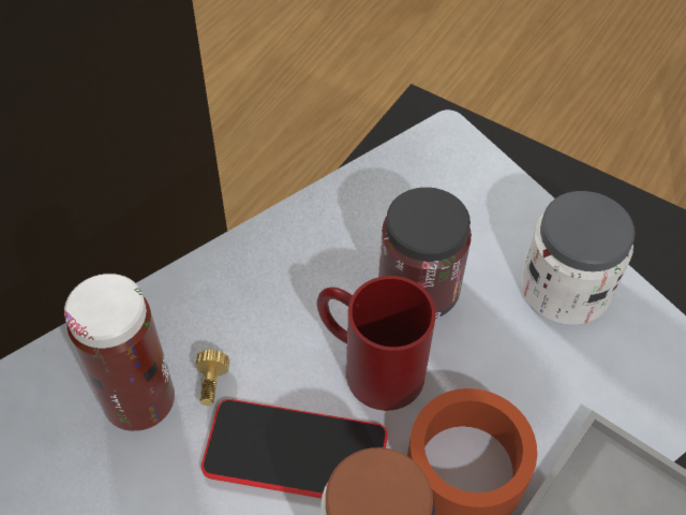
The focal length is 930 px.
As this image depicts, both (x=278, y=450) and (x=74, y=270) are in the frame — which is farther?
(x=74, y=270)

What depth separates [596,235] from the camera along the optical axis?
77.2 cm

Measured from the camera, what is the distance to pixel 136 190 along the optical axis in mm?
1238

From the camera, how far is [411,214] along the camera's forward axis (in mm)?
771

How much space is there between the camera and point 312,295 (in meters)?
0.851

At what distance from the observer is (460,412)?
2.477ft

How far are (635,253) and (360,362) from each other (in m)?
0.314

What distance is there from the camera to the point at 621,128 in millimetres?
2031

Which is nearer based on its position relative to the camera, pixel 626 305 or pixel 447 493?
pixel 447 493

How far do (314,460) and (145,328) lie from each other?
0.596 ft

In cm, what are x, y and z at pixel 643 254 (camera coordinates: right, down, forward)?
(28.6, -0.3, 88.2)

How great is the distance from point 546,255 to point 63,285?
2.206 ft

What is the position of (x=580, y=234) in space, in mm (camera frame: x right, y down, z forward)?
(198, -19, 772)

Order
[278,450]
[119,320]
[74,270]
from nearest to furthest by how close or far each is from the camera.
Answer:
[119,320] → [278,450] → [74,270]

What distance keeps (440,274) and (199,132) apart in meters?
0.637

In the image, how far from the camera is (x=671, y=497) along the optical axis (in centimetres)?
74.1

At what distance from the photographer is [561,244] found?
0.767 m
